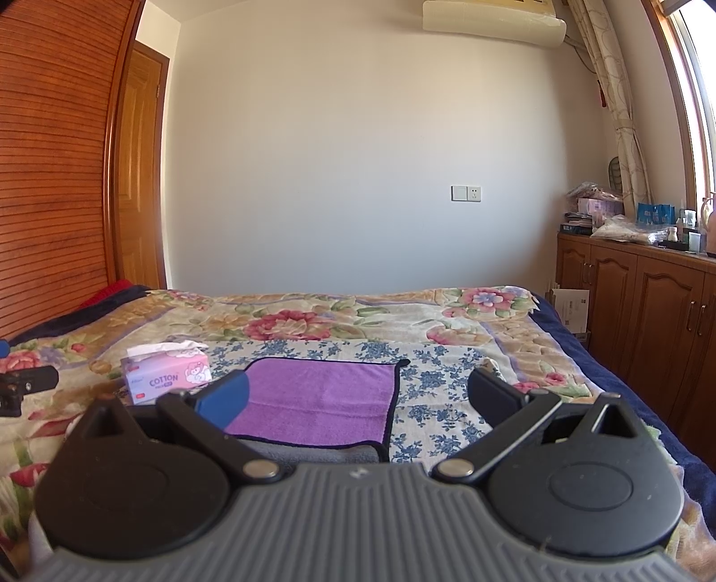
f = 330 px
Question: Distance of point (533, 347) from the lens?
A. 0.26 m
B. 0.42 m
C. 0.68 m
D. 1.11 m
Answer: C

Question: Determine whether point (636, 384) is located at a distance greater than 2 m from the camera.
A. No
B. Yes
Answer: A

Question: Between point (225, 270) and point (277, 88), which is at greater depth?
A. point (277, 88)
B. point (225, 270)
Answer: B

